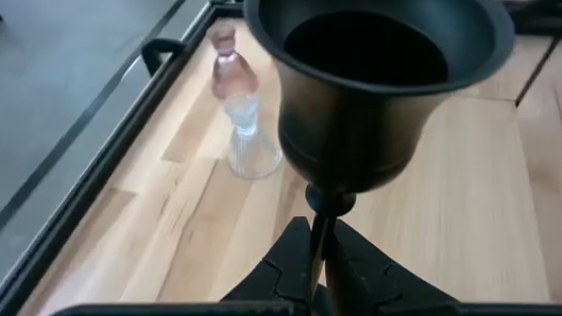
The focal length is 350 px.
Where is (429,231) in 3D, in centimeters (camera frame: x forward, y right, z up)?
(30.5, 13.5, -6.7)

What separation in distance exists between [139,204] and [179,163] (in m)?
0.070

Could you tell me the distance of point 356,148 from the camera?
0.225ft

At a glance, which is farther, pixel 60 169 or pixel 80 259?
pixel 60 169

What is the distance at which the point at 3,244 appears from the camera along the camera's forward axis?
1.603 meters

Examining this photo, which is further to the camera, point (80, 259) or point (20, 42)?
point (20, 42)

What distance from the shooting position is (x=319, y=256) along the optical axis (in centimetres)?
9.4

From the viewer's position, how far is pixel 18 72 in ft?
8.037

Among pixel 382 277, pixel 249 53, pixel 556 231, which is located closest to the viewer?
pixel 382 277

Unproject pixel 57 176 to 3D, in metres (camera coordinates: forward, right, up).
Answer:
(1.833, -1.188, -0.100)

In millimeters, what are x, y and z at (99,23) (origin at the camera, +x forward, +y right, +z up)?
(2742, -1424, 1052)

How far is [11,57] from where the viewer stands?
8.441 ft

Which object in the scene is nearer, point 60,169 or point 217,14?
point 217,14

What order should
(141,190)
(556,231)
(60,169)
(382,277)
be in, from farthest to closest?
(60,169)
(141,190)
(556,231)
(382,277)

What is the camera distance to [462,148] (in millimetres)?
360

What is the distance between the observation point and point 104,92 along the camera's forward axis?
87.47 inches

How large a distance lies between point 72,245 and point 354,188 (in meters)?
0.413

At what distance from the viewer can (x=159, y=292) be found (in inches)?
13.54

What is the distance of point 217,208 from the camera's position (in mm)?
401

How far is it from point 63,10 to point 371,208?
3.498 m

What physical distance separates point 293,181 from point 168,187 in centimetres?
15.6

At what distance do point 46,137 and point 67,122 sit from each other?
0.142m

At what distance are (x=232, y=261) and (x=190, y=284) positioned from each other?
4.7 cm
